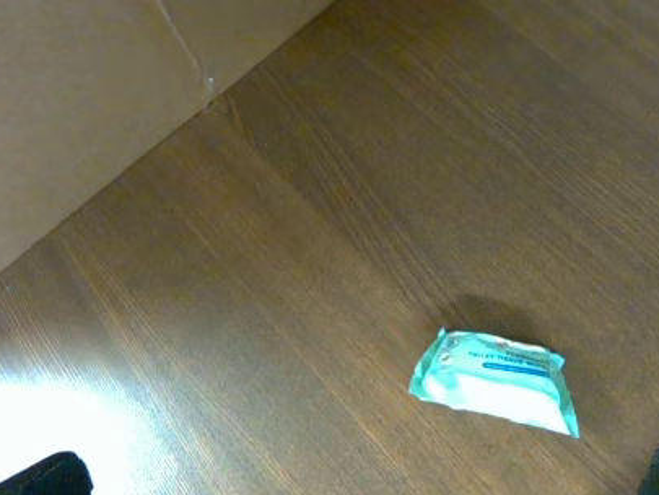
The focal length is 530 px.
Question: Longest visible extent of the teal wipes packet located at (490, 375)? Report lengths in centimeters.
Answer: 11.2

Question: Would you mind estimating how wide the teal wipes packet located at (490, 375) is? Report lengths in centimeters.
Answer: 5.7

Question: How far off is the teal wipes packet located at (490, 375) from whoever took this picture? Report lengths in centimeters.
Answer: 39.0

